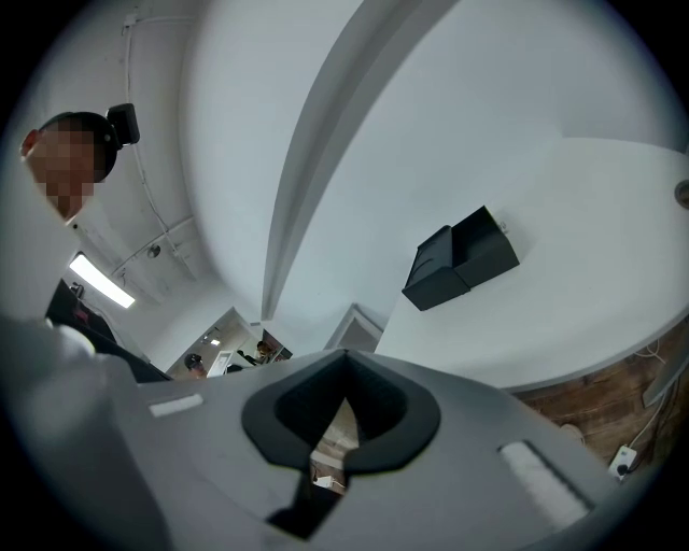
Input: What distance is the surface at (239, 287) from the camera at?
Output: 81.8in
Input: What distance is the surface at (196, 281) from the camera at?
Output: 93.5in
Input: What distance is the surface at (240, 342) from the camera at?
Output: 158.2in
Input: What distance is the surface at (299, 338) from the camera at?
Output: 94.4in
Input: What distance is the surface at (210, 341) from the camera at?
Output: 143.5in
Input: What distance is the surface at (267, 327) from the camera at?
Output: 105.3in
